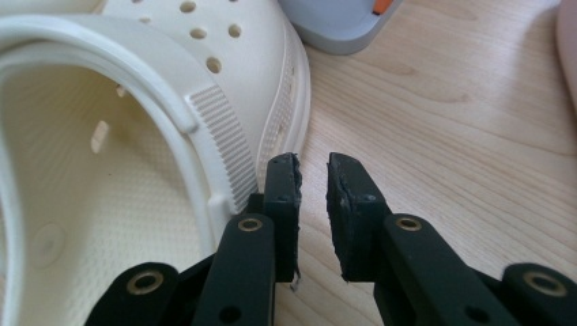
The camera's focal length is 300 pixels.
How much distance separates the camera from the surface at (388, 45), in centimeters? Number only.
19.0
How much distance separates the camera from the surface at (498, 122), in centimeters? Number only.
16.3
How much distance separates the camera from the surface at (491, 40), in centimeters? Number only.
18.3
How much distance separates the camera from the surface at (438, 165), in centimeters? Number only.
15.8
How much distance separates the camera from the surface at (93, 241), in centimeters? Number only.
15.9
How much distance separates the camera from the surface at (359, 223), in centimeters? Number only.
7.4
